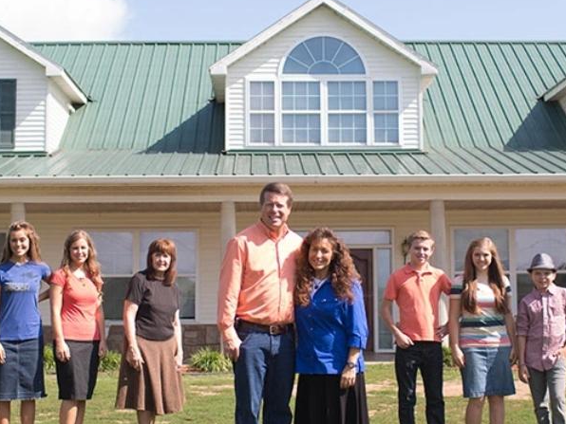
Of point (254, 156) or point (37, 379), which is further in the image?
point (254, 156)

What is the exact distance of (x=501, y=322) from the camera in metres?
7.67

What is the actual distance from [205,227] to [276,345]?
11.8 m

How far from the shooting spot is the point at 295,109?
17144 millimetres

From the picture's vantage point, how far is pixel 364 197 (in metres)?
15.5

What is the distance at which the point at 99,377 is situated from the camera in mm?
13096

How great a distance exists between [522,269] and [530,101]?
3.81m

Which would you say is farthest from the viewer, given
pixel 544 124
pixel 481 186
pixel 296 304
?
pixel 544 124

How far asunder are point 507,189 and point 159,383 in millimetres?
9636

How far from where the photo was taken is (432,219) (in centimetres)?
1571

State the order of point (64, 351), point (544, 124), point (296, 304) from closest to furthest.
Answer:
point (296, 304)
point (64, 351)
point (544, 124)

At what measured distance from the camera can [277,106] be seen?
1705cm

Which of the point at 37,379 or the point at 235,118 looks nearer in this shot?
the point at 37,379

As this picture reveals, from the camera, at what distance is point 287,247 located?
6.09 m

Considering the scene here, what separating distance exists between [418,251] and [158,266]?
2.11 metres

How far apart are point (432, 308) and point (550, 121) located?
1183 centimetres

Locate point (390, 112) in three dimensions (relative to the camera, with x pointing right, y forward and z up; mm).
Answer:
(1948, 17206, 1802)

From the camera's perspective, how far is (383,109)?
17.2 metres

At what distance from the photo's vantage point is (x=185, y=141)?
1783cm

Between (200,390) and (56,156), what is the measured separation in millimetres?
6948

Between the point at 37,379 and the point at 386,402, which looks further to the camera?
the point at 386,402

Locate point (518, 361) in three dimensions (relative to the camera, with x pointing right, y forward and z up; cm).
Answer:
(192, 776, -122)

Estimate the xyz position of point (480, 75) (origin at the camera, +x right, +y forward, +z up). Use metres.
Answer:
(4.22, 20.36, 2.93)
